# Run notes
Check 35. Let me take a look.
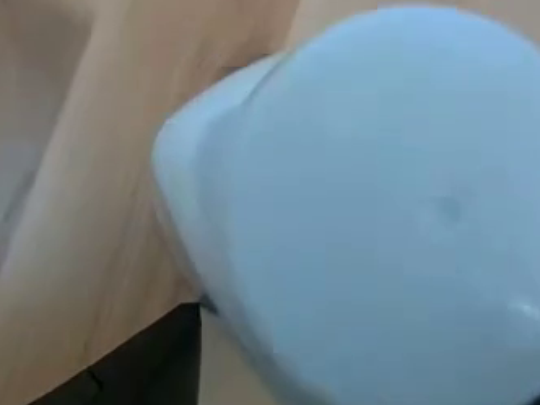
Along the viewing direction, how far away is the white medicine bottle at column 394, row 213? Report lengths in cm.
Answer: 5.6
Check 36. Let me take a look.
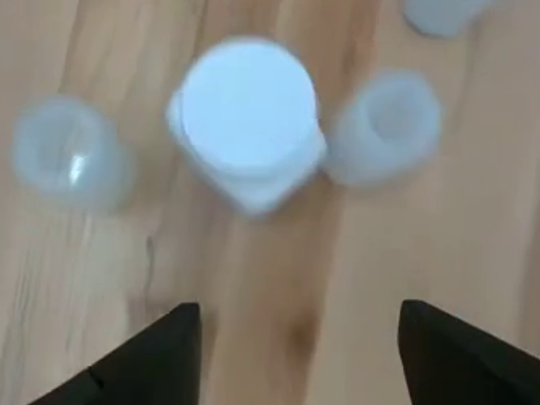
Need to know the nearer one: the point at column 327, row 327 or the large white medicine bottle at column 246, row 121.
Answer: large white medicine bottle at column 246, row 121
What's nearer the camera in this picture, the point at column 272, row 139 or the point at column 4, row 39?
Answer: point at column 272, row 139
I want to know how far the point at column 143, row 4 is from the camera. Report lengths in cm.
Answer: 23.7
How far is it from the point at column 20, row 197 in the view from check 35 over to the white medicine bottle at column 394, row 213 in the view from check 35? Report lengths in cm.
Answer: 9.2
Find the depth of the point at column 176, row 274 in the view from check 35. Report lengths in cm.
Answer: 12.3
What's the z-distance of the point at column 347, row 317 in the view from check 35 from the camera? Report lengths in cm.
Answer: 5.5
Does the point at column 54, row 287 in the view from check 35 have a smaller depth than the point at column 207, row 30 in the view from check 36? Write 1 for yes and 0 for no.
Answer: 1
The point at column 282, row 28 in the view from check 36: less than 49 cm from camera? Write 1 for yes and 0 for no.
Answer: 1
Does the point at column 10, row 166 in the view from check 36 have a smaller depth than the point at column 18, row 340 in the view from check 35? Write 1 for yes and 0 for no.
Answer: 0
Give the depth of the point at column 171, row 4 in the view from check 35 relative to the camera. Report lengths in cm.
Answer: 13.0
